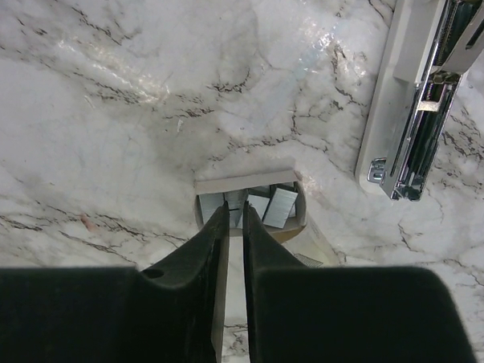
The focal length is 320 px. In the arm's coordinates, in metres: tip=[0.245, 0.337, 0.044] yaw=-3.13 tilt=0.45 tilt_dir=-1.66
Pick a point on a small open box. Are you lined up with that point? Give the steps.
Small open box: at (246, 179)
Spot straight below the gripper: (236, 192)
Offset right in the image: about 0.005 m
Offset up in the image: about 0.005 m
Image right, in the arm's axes = (cos(yaw), sin(yaw)) = (cos(-3.13), sin(-3.13)) = (-1.000, -0.012)
Image up, in the arm's axes = (-sin(yaw), cos(yaw)) = (0.012, -1.000)
Move = offset right * image right + offset up * image up = 0.005 * (-1.000, -0.012) + 0.005 * (0.012, -1.000) = (-0.005, -0.005) m
Goal = tip + move = (0.245, 0.337) + (-0.005, -0.005) = (0.240, 0.332) m
Distance to move = sqrt((-0.005)^2 + (-0.005)^2) = 0.007 m
Lined up (within 0.02 m)? 0.007 < 0.02, so yes
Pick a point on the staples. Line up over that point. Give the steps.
Staples: at (281, 205)
Spot straight below the gripper: (236, 192)
Offset right in the image: about 0.024 m
Offset up in the image: about -0.009 m
Image right, in the arm's axes = (cos(yaw), sin(yaw)) = (cos(-3.13), sin(-3.13)) = (-1.000, -0.012)
Image up, in the arm's axes = (-sin(yaw), cos(yaw)) = (0.012, -1.000)
Move = offset right * image right + offset up * image up = 0.024 * (-1.000, -0.012) + (-0.009) * (0.012, -1.000) = (-0.024, 0.009) m
Goal = tip + move = (0.245, 0.337) + (-0.024, 0.009) = (0.221, 0.346) m
Distance to move = sqrt((-0.024)^2 + 0.009^2) = 0.026 m
Already lined up (within 0.02 m)? 0.026 >= 0.02, so no
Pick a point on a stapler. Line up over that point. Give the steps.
Stapler: at (416, 90)
Spot straight below the gripper: (236, 192)
Offset right in the image: about 0.076 m
Offset up in the image: about 0.055 m
Image right, in the arm's axes = (cos(yaw), sin(yaw)) = (cos(-3.13), sin(-3.13)) = (-1.000, -0.012)
Image up, in the arm's axes = (-sin(yaw), cos(yaw)) = (0.012, -1.000)
Move = offset right * image right + offset up * image up = 0.076 * (-1.000, -0.012) + 0.055 * (0.012, -1.000) = (-0.075, -0.056) m
Goal = tip + move = (0.245, 0.337) + (-0.075, -0.056) = (0.170, 0.281) m
Distance to move = sqrt((-0.075)^2 + (-0.056)^2) = 0.094 m
Already lined up (within 0.02 m)? 0.094 >= 0.02, so no
